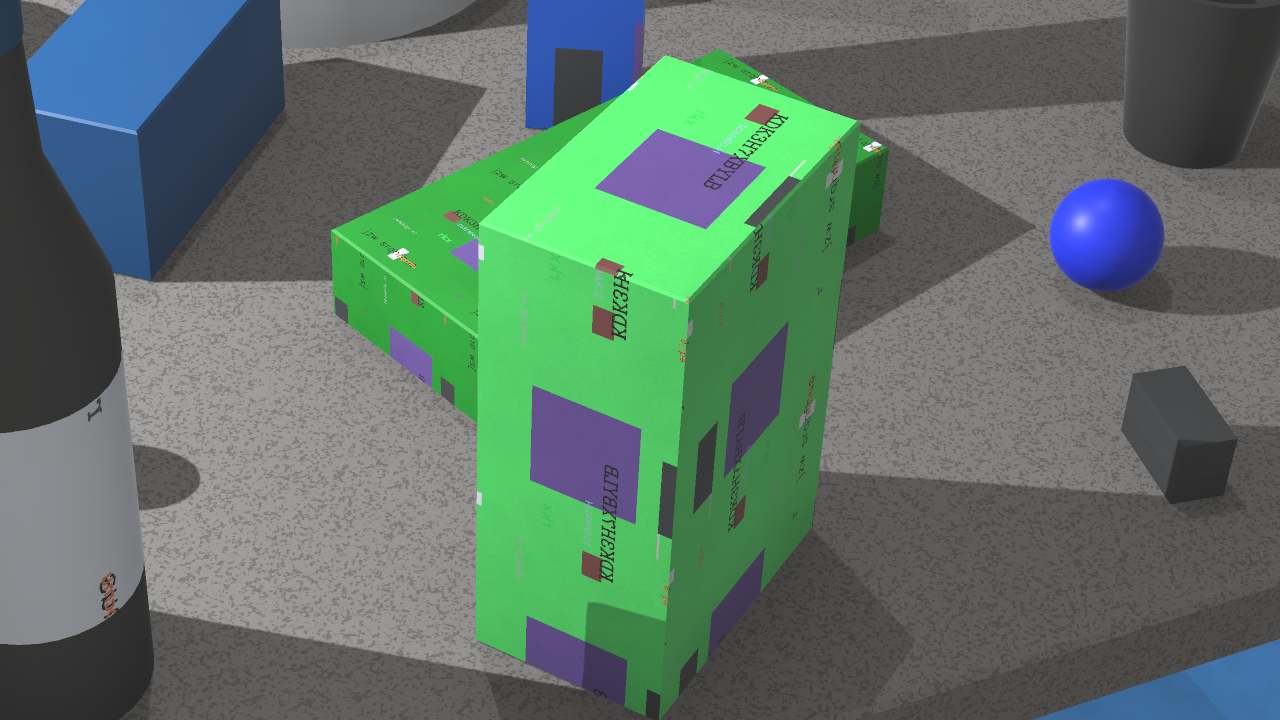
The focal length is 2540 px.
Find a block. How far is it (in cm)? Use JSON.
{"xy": [1178, 434], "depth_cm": 80.3}
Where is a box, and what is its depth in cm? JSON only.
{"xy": [656, 377], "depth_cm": 65.3}
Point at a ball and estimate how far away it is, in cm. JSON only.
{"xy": [1107, 235], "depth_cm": 87.3}
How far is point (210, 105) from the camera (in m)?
0.90
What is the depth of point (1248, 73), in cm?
93.3
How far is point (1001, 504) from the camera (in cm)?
80.9
